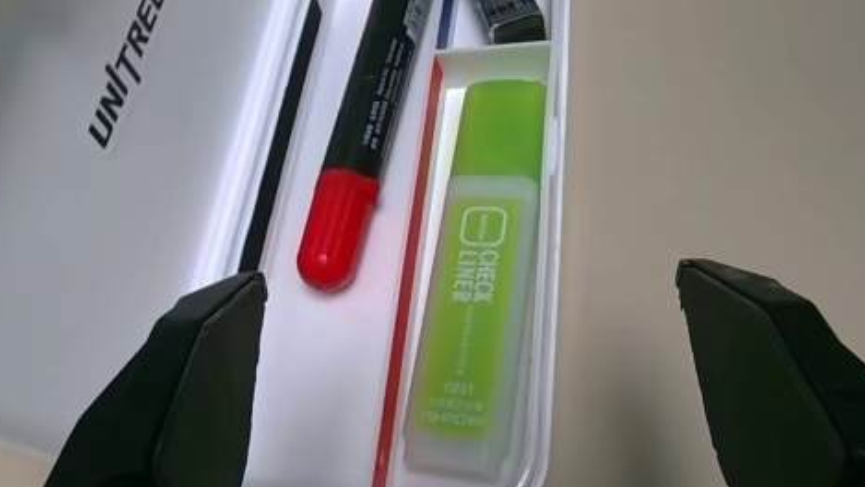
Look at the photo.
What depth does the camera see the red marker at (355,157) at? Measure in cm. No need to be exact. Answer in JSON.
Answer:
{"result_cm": 21}
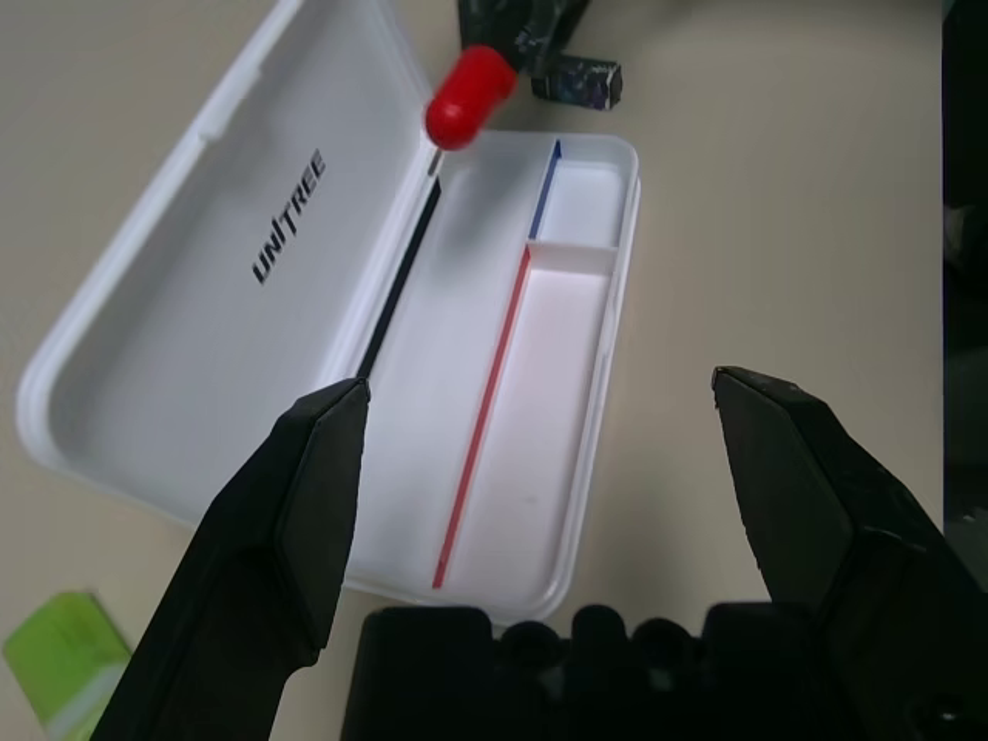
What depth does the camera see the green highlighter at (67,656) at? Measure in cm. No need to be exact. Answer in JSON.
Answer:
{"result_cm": 18}
